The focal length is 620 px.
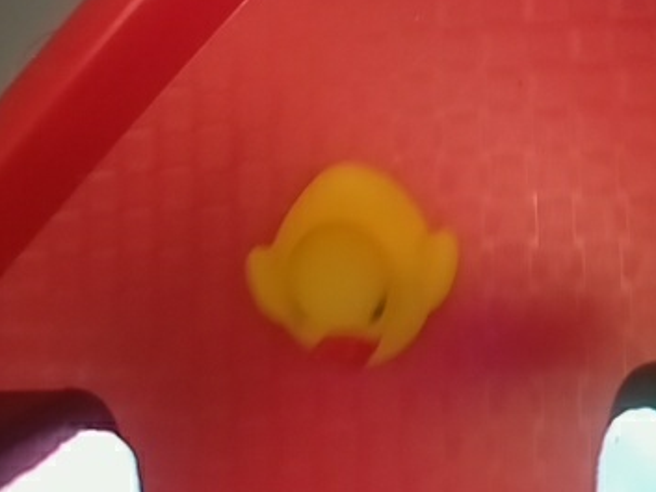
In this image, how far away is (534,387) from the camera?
0.383 ft

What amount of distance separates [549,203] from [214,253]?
0.067 m

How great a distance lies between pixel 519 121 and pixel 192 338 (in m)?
0.079

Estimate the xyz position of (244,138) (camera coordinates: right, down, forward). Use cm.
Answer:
(-1.7, -2.2, 12.5)

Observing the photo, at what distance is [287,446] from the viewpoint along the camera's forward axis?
0.406 feet

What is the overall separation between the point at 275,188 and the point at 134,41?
4.1 centimetres

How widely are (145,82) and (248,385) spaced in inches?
2.58

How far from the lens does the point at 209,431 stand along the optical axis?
0.126 m

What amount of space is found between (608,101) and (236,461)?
102mm

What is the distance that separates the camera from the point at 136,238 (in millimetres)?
128

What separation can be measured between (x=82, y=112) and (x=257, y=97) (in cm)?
3.5

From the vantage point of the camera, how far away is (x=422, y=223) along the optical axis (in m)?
0.115

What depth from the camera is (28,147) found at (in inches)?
4.75

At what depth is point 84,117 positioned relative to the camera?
0.123 meters

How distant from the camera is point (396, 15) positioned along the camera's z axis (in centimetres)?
12.1

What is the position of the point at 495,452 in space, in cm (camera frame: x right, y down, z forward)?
(3.2, 3.9, 11.8)

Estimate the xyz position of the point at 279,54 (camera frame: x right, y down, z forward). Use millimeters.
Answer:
(-10, -39, 125)

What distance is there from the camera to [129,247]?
0.129 meters
